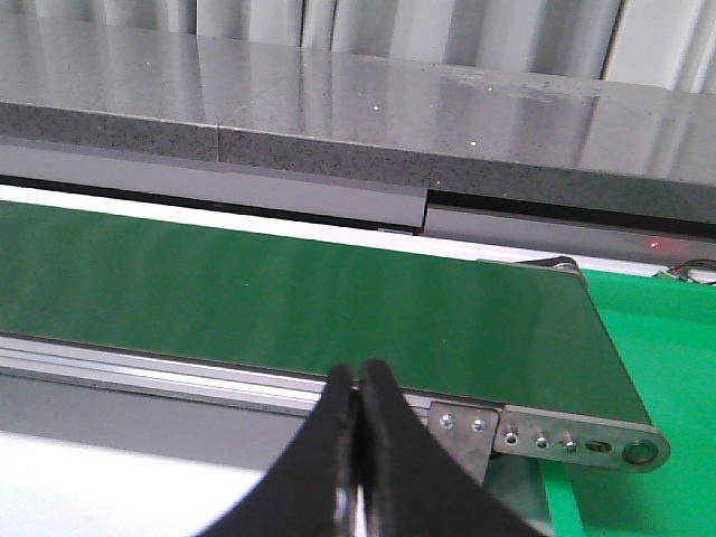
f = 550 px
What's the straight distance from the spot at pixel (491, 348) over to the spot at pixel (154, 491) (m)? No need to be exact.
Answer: Around 0.20 meters.
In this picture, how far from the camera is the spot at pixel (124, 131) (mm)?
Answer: The spot at pixel (124, 131) sits about 571 millimeters away.
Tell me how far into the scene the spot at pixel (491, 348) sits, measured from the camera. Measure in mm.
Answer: I'd estimate 313 millimeters.
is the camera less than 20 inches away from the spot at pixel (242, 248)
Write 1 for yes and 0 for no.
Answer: 1
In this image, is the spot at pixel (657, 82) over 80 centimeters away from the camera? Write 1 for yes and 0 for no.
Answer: 1
